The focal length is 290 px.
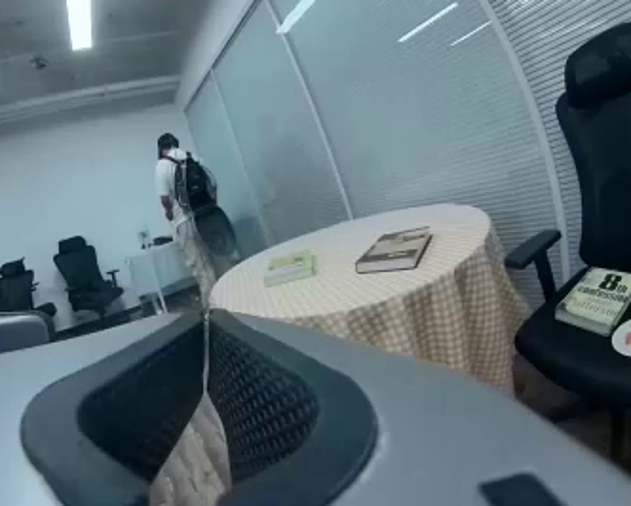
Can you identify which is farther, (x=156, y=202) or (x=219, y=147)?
(x=156, y=202)

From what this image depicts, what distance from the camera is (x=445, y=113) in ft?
4.013

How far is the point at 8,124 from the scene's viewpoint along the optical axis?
1.881m

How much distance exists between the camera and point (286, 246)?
1.485m

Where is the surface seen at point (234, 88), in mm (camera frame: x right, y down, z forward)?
(-638, -1435, 2192)

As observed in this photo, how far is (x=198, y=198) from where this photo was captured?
2164 millimetres

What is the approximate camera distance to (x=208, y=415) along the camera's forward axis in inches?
58.15

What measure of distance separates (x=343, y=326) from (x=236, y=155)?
7.721 feet

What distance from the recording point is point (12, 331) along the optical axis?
0.093 m

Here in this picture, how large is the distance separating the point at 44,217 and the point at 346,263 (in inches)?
134.89

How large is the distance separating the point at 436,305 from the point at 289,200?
1.736 metres

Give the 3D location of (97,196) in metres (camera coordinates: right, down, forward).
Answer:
(-2.549, -0.561, 2.724)

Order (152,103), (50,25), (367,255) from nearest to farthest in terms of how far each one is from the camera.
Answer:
(367,255), (50,25), (152,103)

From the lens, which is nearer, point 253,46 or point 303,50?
point 303,50

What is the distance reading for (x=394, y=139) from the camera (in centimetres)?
146.0

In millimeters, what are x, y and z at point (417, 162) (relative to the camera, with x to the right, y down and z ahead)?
(515, -414, 1430)

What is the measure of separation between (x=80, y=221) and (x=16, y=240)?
2.724 ft

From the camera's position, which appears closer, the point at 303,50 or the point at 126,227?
the point at 303,50

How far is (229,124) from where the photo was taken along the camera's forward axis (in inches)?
98.75

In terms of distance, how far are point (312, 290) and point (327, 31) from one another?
1432 mm

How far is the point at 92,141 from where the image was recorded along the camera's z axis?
8.564 ft

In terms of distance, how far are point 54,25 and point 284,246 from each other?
3428 millimetres

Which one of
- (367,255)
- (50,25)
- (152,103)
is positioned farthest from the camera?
(152,103)
